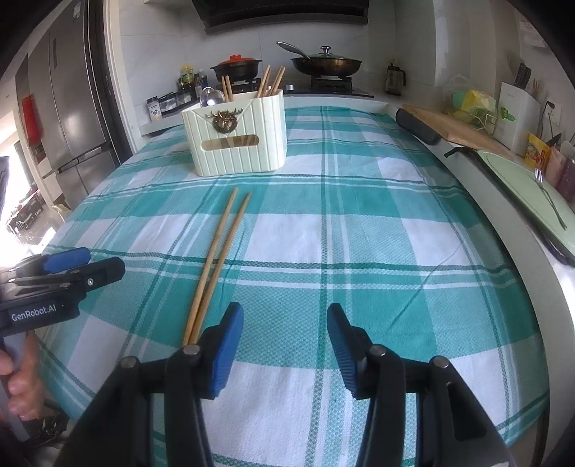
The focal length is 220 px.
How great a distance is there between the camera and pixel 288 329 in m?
0.163

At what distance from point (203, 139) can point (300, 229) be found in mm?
217

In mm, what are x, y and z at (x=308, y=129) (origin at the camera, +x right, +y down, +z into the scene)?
(60, -297, 492)

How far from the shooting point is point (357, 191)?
28.7 centimetres

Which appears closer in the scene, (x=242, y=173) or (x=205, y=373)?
(x=205, y=373)

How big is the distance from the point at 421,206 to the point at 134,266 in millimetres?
378

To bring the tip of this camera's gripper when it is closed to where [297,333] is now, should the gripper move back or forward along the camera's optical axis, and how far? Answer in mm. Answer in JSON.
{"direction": "forward", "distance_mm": 31}

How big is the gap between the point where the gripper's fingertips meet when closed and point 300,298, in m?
0.055

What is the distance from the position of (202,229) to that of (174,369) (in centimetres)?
21.5

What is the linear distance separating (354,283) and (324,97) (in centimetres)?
70.2

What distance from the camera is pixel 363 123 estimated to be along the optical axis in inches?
21.26

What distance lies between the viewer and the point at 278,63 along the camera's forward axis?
3.037ft

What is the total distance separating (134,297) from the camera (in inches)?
7.43

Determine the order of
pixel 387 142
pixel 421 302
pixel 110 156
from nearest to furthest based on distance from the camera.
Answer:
pixel 421 302 < pixel 387 142 < pixel 110 156

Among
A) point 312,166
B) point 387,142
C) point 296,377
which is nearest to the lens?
point 296,377

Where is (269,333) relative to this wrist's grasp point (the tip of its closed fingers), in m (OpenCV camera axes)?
(-0.012, 0.029, 0.033)

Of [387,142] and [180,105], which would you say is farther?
[180,105]

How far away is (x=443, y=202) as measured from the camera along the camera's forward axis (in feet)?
0.854

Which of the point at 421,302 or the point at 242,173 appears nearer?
the point at 421,302

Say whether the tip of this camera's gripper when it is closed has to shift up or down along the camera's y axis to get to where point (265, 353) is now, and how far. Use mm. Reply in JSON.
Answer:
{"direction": "down", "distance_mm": 41}

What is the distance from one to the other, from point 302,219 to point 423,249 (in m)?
0.143

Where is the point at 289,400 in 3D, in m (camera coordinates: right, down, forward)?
(0.004, 0.102, 0.123)

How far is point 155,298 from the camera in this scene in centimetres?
18.9

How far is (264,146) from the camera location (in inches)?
12.20

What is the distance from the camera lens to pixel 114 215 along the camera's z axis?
1.019 ft

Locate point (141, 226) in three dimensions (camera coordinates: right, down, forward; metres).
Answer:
(-0.210, -0.032, 0.274)

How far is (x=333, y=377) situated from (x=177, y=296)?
0.154 meters
